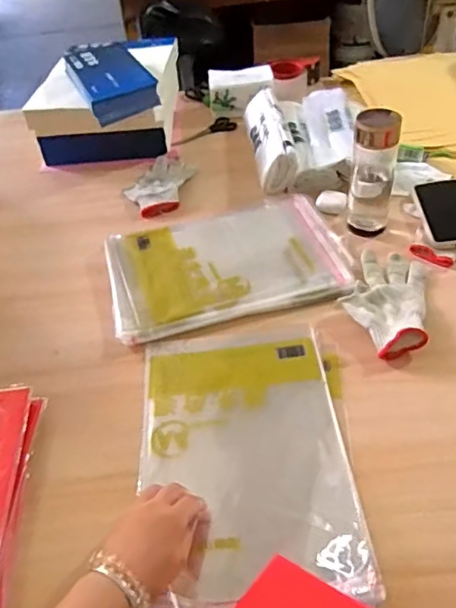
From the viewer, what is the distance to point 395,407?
0.605m

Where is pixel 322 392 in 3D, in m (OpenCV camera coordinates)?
(0.113, 0.105, 0.631)

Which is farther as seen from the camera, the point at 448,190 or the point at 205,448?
the point at 448,190

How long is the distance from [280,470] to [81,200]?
2.085ft

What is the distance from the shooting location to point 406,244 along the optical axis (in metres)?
0.807

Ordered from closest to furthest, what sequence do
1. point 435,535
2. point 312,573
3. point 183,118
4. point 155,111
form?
point 312,573, point 435,535, point 155,111, point 183,118

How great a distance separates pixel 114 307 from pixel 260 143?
451mm

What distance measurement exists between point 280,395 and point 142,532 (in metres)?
0.243

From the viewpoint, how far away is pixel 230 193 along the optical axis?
37.17 inches

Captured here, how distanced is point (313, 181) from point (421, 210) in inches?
7.74

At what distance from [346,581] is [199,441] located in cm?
21.3

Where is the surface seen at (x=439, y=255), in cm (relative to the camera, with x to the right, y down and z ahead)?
(31.3, -7.2, 77.5)

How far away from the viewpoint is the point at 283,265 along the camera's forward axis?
30.96 inches

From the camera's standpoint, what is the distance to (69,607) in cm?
41.6

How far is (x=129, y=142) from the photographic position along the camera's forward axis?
3.380 ft

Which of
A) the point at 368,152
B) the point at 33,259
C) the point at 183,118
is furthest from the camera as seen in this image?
the point at 183,118

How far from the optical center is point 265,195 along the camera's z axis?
0.932 meters

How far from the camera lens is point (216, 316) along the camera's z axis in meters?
0.727

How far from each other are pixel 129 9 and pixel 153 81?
1.668 metres

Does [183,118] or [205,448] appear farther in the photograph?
[183,118]

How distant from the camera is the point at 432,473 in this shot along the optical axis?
556 mm

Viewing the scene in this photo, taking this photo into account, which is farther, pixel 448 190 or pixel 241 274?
pixel 448 190

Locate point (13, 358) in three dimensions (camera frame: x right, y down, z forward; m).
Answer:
(-0.298, 0.076, 0.730)
